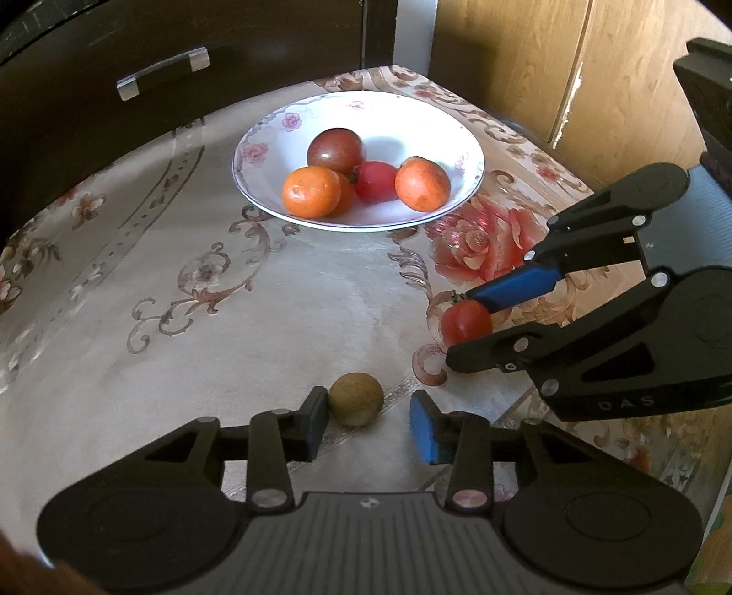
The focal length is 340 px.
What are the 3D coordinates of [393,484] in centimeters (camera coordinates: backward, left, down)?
(-14.8, -1.2, 8.0)

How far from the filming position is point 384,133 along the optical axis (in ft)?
0.89

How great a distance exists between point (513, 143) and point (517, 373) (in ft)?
0.81

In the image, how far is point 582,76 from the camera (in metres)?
0.46

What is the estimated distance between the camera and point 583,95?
0.48 m

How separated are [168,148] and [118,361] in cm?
22.0

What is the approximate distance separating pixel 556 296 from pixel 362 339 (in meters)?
0.13

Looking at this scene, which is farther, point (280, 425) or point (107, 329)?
point (107, 329)

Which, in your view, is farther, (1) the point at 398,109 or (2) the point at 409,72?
(2) the point at 409,72

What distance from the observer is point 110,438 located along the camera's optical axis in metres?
0.14

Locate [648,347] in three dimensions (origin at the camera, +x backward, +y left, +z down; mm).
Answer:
(-80, -88, 9)

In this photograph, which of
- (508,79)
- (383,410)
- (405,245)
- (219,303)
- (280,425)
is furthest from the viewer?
(508,79)

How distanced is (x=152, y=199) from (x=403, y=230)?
216mm

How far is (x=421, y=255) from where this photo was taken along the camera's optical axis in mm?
217

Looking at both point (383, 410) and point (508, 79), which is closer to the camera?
point (383, 410)

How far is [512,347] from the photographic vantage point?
13.9 cm

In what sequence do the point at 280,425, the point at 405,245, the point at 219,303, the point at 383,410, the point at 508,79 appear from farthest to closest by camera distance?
the point at 508,79, the point at 405,245, the point at 219,303, the point at 383,410, the point at 280,425

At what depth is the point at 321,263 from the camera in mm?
212

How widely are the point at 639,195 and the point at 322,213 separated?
17.2 centimetres

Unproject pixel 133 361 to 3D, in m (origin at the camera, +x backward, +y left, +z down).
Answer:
(-0.169, 0.141, 0.027)

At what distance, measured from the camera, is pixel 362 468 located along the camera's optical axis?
5.99 inches

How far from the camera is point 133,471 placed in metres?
0.06

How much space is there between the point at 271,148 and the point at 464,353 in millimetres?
217
